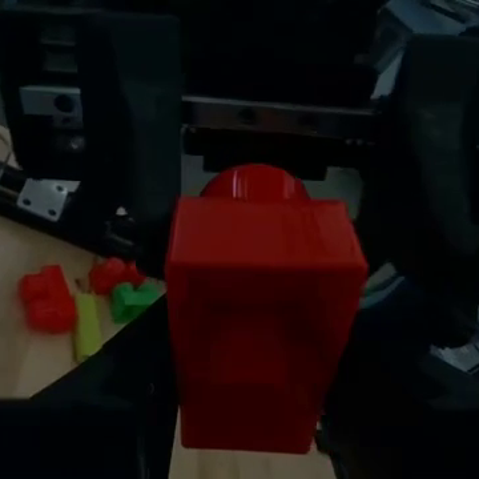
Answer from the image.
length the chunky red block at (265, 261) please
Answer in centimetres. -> I'd guess 6.1 centimeters.
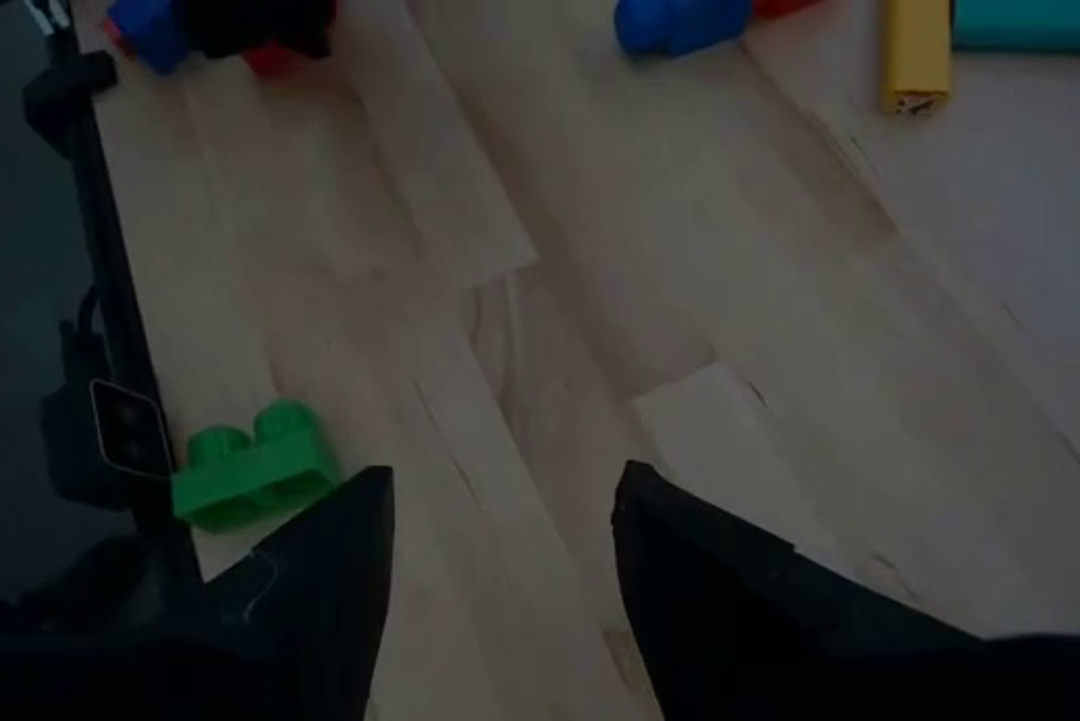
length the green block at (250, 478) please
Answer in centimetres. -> I'd guess 6.6 centimeters.
